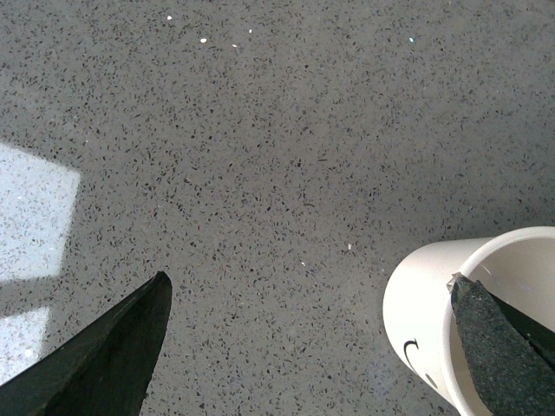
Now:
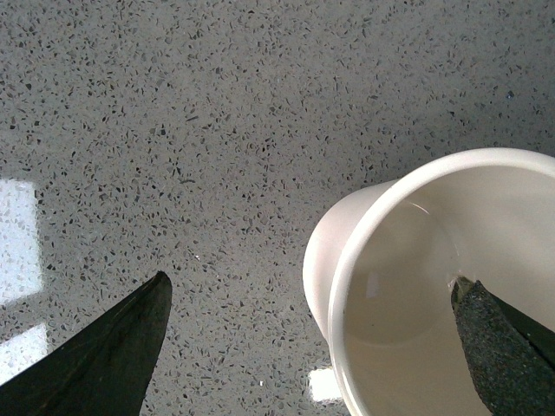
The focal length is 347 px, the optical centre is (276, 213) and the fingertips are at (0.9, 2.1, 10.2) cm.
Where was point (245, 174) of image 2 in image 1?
[353, 210]
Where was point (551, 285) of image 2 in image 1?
out of view
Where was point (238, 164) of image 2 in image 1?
[349, 201]
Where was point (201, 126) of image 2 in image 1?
[328, 167]
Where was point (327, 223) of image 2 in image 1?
[414, 262]
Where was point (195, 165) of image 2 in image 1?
[317, 195]
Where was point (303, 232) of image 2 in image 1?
[388, 264]
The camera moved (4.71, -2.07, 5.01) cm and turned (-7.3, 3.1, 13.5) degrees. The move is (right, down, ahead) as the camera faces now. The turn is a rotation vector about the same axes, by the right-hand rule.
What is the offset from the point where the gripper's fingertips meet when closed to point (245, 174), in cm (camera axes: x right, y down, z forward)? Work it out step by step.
Same point in image 1: (353, 210)
Lens distortion: small
With the camera's turn undone = (353, 210) rotated by (7.3, -3.1, -13.5) degrees = (326, 150)
Shift in x = 326 - 245 = 81 px
Pixels from centre = 326 - 276 = 50 px
Depth = (focal length * move right - pixels from centre * move ahead) / shift = (347 * 4.71 - 50 * 5.01) / 81 = (1634.37 - 250.5) / 81 = 1383.87 / 81 = 17.1 cm
Right of the camera = (x - centre x) * depth / focal length = (245 - 276) * 17.1 / 347 = -1.5 cm
Down from the camera = (y - centre y) * depth / focal length = (174 - 213) * 17.1 / 347 = -1.9 cm
From the fingertips = (right, down, depth) - fingertips = (-1.5, -1.9, 17.1) - (0.9, 2.1, 10.2) = (-2.4, -4.0, 6.9) cm
Between the fingers? no
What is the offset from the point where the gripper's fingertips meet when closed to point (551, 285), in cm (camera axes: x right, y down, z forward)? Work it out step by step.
Same point in image 1: out of view, so can't triangulate
Estimated depth ≈ 12.6 cm
Right of the camera = (x - centre x) * depth / focal length = (551 - 276) * 12.6 / 347 = 10.0 cm
Down from the camera = (y - centre y) * depth / focal length = (285 - 213) * 12.6 / 347 = 2.6 cm
From the fingertips = (right, down, depth) - fingertips = (10.0, 2.6, 12.6) - (0.9, 2.1, 10.2) = (9.1, 0.5, 2.4) cm
Between the fingers? no
